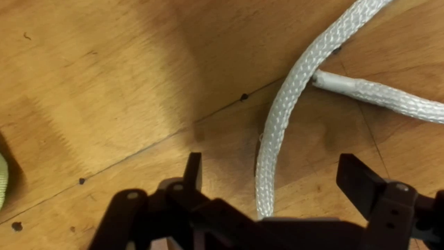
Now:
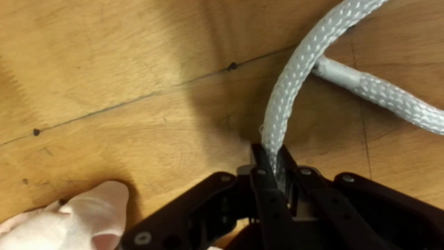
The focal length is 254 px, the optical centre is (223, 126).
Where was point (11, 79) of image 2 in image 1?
[60, 138]
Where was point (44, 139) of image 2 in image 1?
[89, 186]
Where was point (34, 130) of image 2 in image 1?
[80, 179]
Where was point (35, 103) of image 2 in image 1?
[80, 155]
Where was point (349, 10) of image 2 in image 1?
[331, 36]
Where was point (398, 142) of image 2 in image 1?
[404, 140]
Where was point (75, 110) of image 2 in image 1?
[114, 156]
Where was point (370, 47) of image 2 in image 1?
[357, 62]
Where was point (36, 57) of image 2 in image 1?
[80, 116]
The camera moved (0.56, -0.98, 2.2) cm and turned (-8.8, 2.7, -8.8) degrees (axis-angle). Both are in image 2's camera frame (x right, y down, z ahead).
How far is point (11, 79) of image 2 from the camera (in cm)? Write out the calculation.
Match in image 1: (60, 138)
Lens distortion: small
Corrected for the turn = (60, 138) rotated by (8.8, -2.7, 8.8) degrees = (44, 72)
Shift in x = 44 - 11 = 33 px
Pixels from centre = 44 - 223 = -179 px
Depth = (focal length * move right - pixels from centre * move ahead) / shift = (254 * 0.56 - (-179) * 2.2) / 33 = (142.24 - (-393.8)) / 33 = 536.04 / 33 = 16.2 cm
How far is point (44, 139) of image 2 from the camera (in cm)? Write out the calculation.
Match in image 1: (89, 186)
Lens distortion: small
Corrected for the turn = (89, 186) rotated by (8.8, -2.7, 8.8) degrees = (71, 125)
Shift in x = 71 - 44 = 27 px
Pixels from centre = 71 - 223 = -152 px
Depth = (focal length * move right - pixels from centre * move ahead) / shift = (254 * 0.56 - (-152) * 2.2) / 27 = (142.24 - (-334.4)) / 27 = 476.64 / 27 = 17.7 cm
